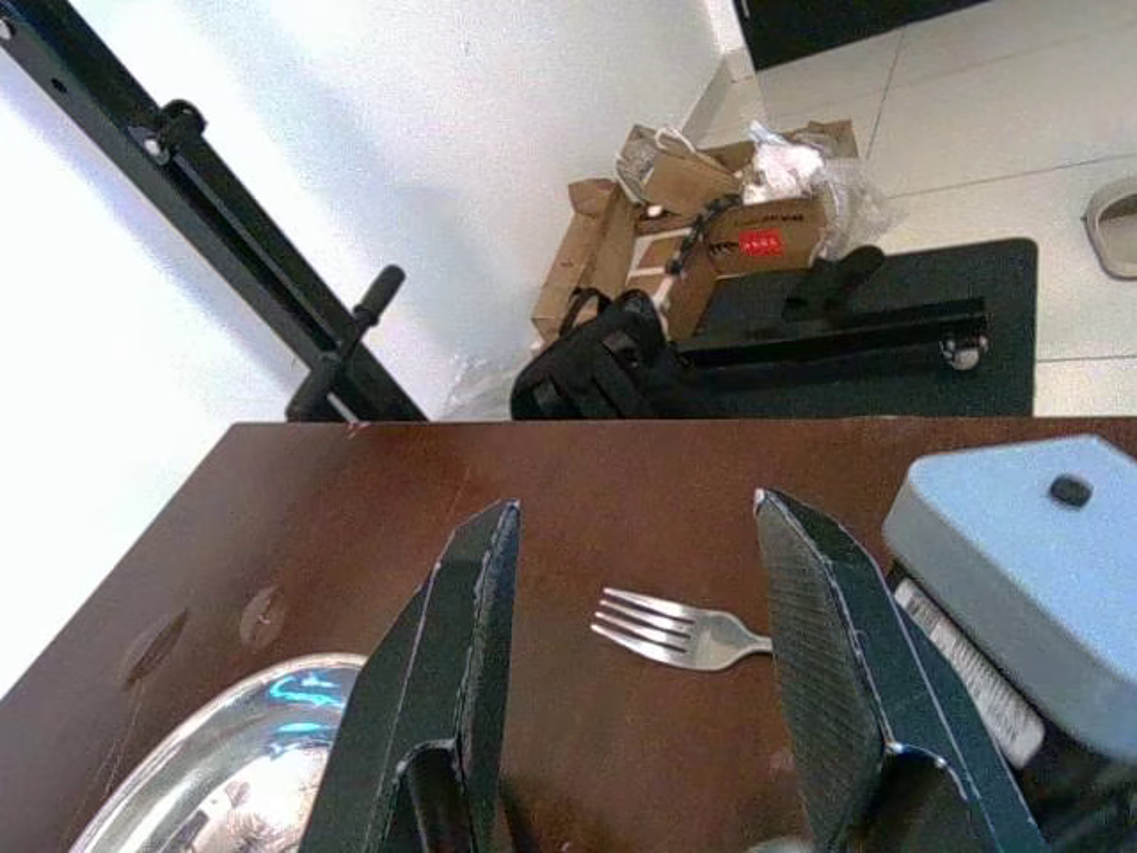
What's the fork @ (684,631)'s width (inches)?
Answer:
0.9 inches
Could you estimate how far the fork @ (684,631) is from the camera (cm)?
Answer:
25.4 centimetres
